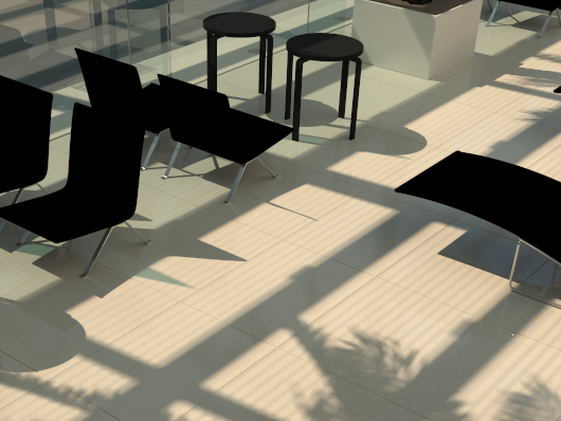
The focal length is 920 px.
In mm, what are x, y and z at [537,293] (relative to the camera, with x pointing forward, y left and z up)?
(6390, -1756, -573)

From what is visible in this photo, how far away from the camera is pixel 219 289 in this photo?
6.28m

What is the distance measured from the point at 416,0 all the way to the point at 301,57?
261 cm

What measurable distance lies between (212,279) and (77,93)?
295cm

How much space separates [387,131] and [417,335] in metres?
3.36

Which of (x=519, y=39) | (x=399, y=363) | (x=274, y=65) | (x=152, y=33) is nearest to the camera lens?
(x=399, y=363)

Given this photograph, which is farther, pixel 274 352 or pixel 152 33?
pixel 152 33

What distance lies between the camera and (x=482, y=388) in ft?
17.7

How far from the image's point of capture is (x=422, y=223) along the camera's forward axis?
7.25 m

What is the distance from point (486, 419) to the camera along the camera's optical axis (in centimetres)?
514

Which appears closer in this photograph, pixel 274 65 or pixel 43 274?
pixel 43 274

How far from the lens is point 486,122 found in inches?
361

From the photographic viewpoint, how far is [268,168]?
7.76m

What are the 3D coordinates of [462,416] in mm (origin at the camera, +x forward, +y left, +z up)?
(5158, -1033, -1159)

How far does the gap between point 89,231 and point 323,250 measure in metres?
1.70

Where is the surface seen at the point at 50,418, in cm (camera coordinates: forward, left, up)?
(499, 128, -114)

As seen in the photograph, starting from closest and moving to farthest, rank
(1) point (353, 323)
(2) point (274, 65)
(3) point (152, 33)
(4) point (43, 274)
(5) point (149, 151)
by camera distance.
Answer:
1. (1) point (353, 323)
2. (4) point (43, 274)
3. (5) point (149, 151)
4. (3) point (152, 33)
5. (2) point (274, 65)

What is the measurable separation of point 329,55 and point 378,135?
940 mm

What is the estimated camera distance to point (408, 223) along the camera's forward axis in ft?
23.8

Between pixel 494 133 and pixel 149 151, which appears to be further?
pixel 494 133

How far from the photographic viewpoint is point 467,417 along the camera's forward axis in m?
5.15

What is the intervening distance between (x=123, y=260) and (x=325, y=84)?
4.06m

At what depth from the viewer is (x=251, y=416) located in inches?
200
